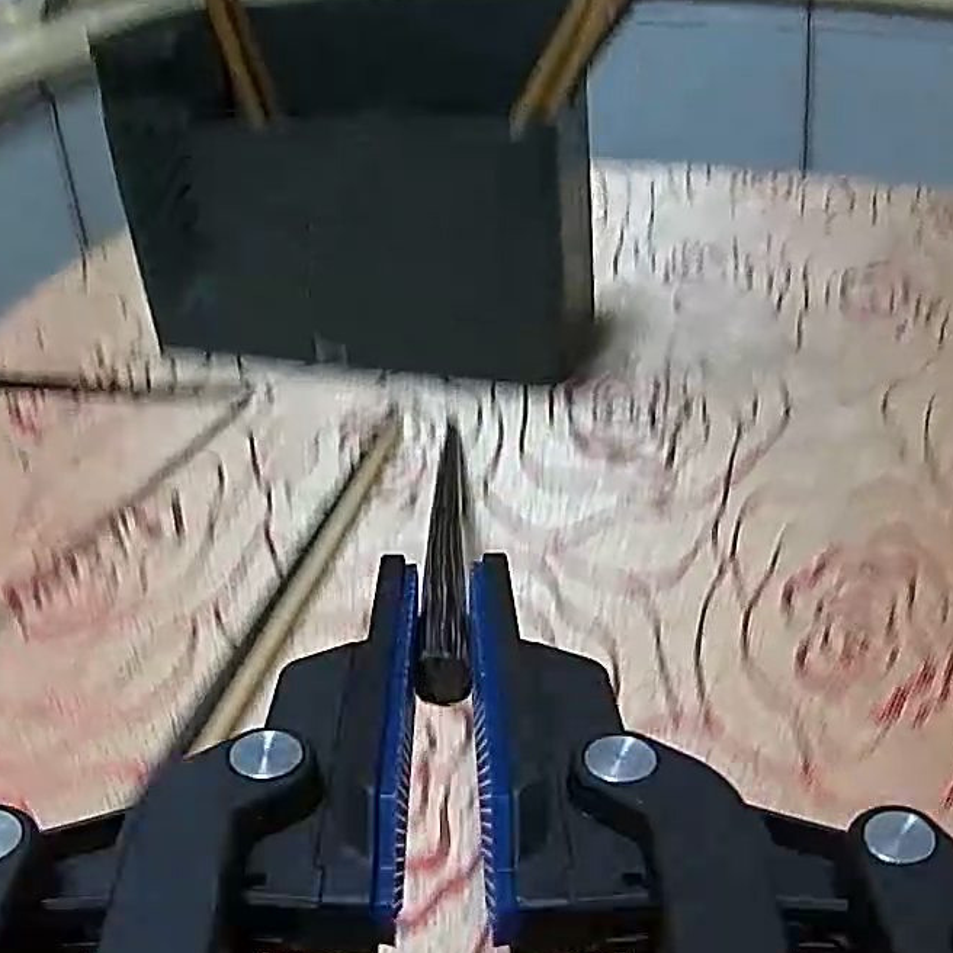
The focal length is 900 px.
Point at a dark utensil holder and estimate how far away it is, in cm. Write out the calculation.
Position in the image: (374, 230)
Edge pixels: (337, 0), (351, 366)
Apparent size = sqrt((351 - 337)**2 + (366 - 0)**2) = 366 px
Physical size ~ 16.2 cm
Distance from the camera = focal length * physical size / apparent size = 900 * 16.2 / 366 = 39.8 cm
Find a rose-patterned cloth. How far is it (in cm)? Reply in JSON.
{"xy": [882, 506], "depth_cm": 28.9}
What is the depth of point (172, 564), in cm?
30.1
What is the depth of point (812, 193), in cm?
55.6
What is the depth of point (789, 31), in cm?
102.8
